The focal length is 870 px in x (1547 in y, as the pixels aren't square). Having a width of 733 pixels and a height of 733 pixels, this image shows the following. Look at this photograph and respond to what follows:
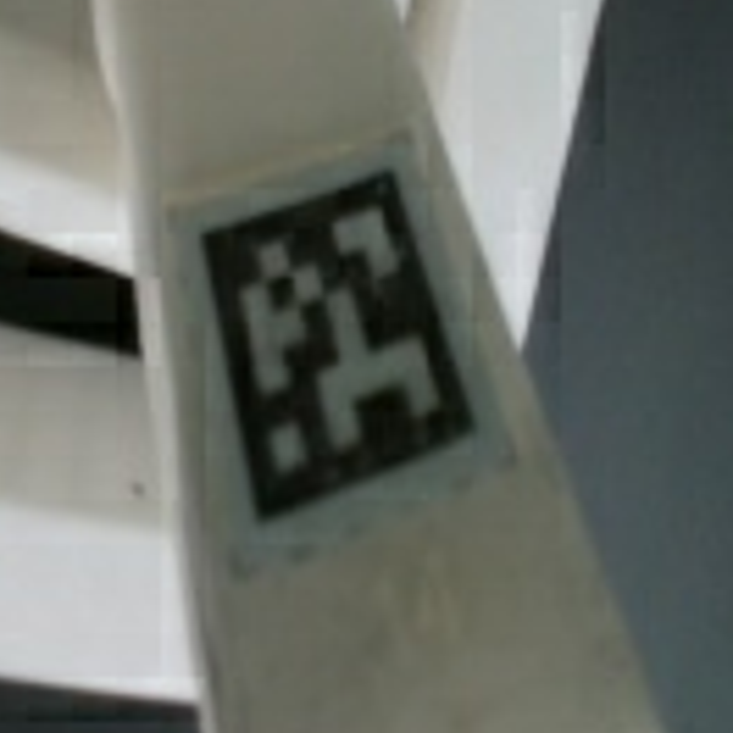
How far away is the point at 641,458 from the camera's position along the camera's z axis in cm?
18.8

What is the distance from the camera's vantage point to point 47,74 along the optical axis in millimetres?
142

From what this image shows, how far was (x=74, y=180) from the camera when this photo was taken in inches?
4.90

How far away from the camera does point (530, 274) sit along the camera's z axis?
13.7 centimetres

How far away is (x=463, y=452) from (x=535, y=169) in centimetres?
6.2

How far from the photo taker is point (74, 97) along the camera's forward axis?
0.469 feet

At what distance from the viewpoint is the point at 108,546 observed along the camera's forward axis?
0.14 meters

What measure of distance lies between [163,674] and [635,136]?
0.335 ft

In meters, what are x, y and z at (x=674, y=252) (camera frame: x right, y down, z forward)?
(0.060, -0.012, 0.174)

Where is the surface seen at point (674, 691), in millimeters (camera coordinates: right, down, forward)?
(73, 43, 209)

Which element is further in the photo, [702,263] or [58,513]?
[702,263]

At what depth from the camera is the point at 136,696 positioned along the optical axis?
185mm

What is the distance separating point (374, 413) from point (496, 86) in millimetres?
59

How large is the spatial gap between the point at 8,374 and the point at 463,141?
0.258 ft

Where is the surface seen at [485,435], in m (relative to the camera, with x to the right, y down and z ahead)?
(0.010, 0.003, 0.076)

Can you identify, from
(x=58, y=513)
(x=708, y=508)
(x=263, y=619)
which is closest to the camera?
(x=263, y=619)

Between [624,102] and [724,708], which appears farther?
[724,708]

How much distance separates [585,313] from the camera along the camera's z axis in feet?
0.57

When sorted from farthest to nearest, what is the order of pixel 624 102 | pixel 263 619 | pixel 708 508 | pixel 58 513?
pixel 708 508
pixel 624 102
pixel 58 513
pixel 263 619

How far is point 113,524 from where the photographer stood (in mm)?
142

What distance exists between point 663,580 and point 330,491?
145 millimetres

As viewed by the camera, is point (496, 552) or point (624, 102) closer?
point (496, 552)
